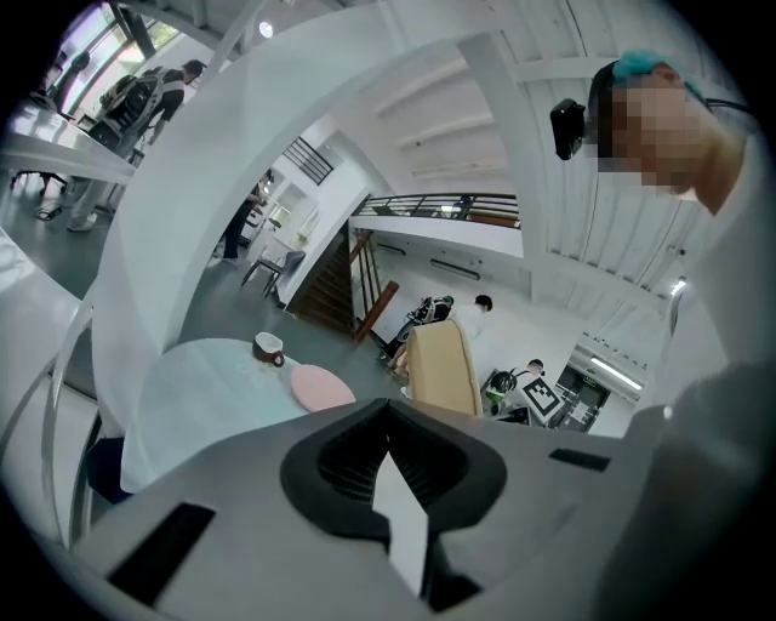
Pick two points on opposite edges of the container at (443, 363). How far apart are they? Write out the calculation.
Physical span ~ 6.0 cm
Edge pixels: (409, 380), (472, 365)
Apparent span = sqrt((472 - 409)**2 + (380 - 365)**2) = 65 px
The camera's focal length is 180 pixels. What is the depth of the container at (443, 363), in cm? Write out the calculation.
Depth = focal length * physical span / apparent span = 180 * 6.0 / 65 = 16.6 cm
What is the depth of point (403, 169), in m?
5.424
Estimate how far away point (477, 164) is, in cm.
400.4
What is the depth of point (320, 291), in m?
3.225
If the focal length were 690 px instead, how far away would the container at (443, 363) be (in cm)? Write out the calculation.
Depth = focal length * physical span / apparent span = 690 * 6.0 / 65 = 63.7 cm
